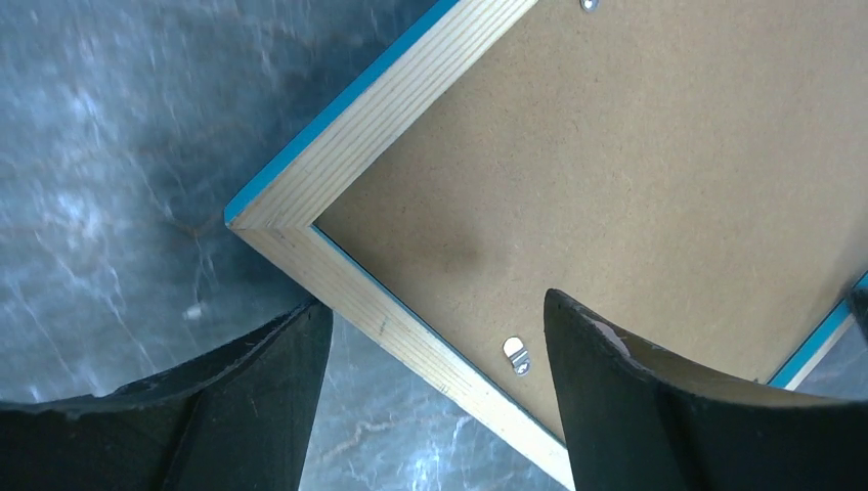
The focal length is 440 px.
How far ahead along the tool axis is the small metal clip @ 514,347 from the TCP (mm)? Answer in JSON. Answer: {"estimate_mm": 7}
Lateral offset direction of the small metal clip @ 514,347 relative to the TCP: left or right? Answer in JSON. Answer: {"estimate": "right"}
